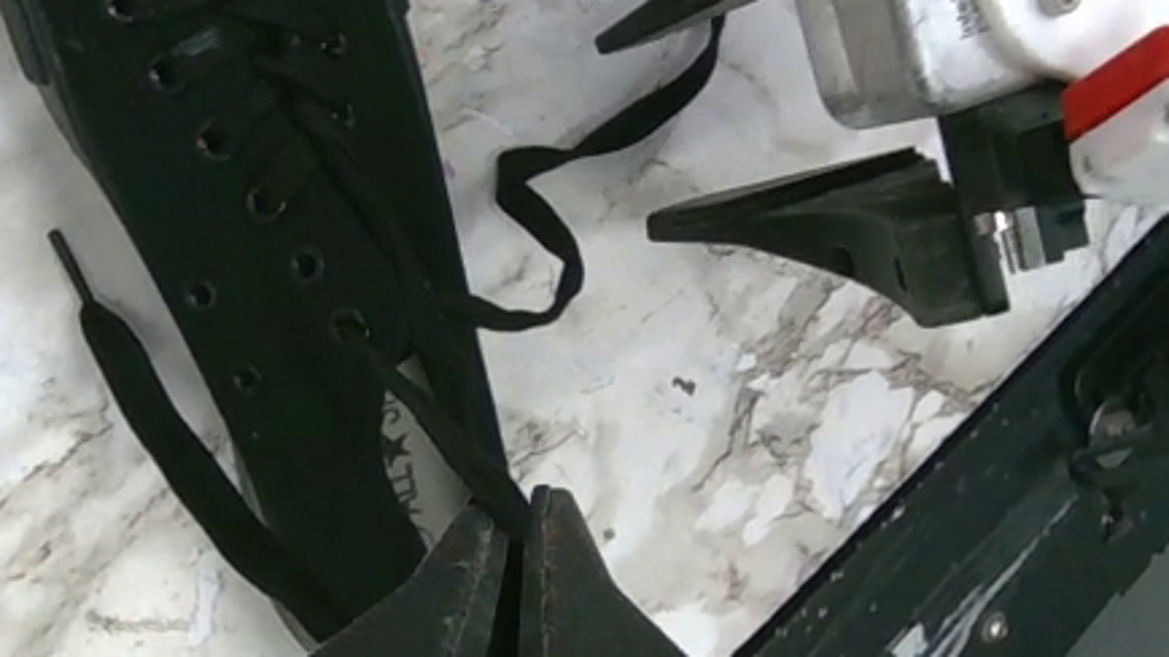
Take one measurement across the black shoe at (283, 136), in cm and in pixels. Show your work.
Actual span ≈ 7.8 cm
Edges: (103, 187), (425, 97)
Span in pixels = √((425 - 103)² + (187 - 97)²) = 334 px
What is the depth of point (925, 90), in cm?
15.4
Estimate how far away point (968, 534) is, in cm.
46.0
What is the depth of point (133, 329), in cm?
28.7
